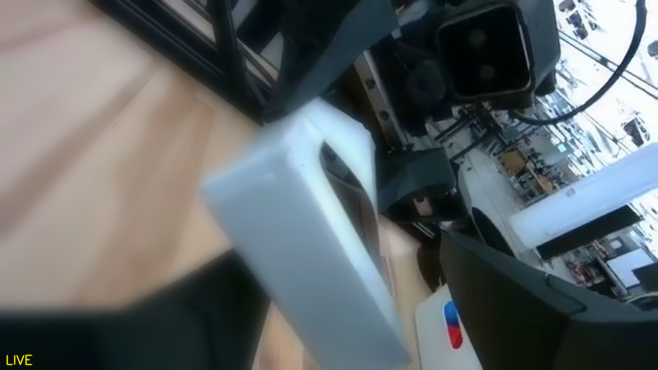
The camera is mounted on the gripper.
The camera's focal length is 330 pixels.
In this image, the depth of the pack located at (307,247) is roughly 6.4 cm.
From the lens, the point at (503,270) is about 7.6 cm away.
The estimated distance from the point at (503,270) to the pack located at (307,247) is 4.6 cm.
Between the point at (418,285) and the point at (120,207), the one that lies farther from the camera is the point at (418,285).
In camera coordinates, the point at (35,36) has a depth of 27.5 cm.
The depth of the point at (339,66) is 13.8 cm.
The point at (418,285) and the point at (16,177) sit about 48.1 cm from each other.
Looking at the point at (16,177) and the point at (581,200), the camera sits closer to the point at (16,177).
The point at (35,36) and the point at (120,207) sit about 16.9 cm from each other.
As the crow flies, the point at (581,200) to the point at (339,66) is 590.7 cm.
